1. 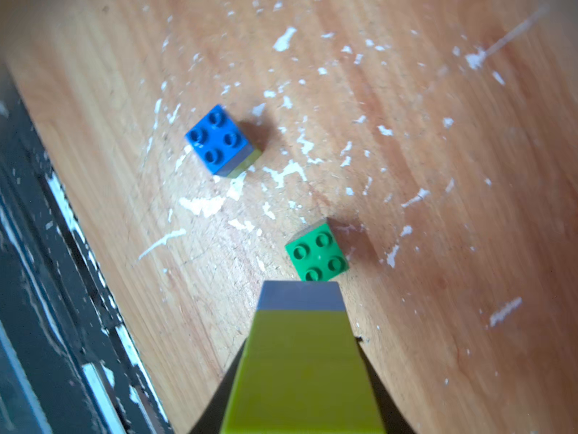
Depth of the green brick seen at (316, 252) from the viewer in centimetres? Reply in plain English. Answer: Measured from the camera, the green brick seen at (316, 252) is 15.4 cm away.
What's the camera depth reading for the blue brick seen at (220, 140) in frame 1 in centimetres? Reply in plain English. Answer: The blue brick seen at (220, 140) in frame 1 is at a depth of 16.0 cm.
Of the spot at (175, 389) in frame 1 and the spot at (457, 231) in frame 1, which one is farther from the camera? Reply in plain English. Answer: Of the spot at (457, 231) in frame 1 and the spot at (175, 389) in frame 1, the more distant from the viewpoint is the spot at (175, 389) in frame 1.
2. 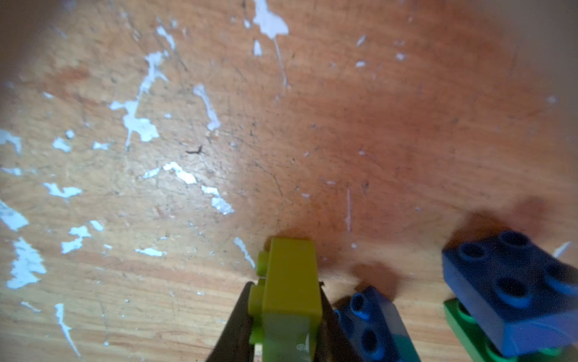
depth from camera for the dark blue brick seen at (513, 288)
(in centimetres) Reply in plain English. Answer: The distance from the camera to the dark blue brick seen at (513, 288) is 7.6 cm.
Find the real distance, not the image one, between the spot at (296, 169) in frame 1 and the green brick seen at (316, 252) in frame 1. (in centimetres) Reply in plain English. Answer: The green brick seen at (316, 252) in frame 1 lies at a distance from the spot at (296, 169) in frame 1 of about 7.0 cm.
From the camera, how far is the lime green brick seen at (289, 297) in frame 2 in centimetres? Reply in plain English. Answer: The distance between the lens and the lime green brick seen at (289, 297) in frame 2 is 7.1 cm.
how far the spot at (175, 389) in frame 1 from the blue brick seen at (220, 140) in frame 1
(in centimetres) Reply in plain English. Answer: The straight-line distance between the spot at (175, 389) in frame 1 and the blue brick seen at (220, 140) in frame 1 is 21.0 cm.
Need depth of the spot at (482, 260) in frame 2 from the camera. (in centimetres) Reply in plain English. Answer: By my estimate, the spot at (482, 260) in frame 2 is 8.4 cm from the camera.
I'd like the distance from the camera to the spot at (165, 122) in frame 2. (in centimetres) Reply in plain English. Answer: The depth at the spot at (165, 122) in frame 2 is 7.4 cm.
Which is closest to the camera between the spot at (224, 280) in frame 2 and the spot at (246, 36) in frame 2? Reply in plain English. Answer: Of the spot at (224, 280) in frame 2 and the spot at (246, 36) in frame 2, the camera is closer to the spot at (246, 36) in frame 2.
